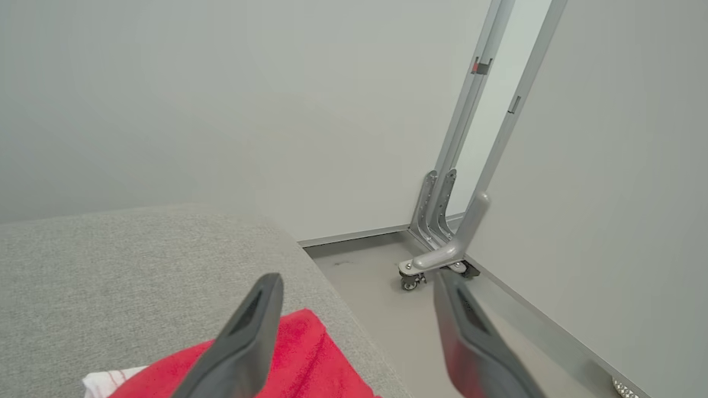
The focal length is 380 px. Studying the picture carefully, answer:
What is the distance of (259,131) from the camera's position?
681 millimetres

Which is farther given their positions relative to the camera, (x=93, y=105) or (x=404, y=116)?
(x=404, y=116)

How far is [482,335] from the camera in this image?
0.080 m

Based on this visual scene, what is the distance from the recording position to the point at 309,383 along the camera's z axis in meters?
0.195

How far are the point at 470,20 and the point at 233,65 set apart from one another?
457mm

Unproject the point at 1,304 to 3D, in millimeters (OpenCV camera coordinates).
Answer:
(-225, 66, 227)

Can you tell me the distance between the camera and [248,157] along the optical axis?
27.32 inches

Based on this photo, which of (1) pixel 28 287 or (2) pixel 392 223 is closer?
(1) pixel 28 287

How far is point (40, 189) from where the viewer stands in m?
0.562

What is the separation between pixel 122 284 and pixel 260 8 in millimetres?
469

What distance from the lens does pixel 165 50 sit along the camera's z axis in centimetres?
55.9

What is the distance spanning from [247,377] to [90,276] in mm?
255

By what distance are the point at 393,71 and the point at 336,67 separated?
4.64 inches

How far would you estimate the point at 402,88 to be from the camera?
0.773 m

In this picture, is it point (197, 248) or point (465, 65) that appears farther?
point (465, 65)

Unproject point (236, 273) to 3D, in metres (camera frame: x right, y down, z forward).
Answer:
(-0.097, 0.061, 0.305)

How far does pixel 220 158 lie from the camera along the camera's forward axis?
0.672m

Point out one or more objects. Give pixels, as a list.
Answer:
- floor (399, 312)
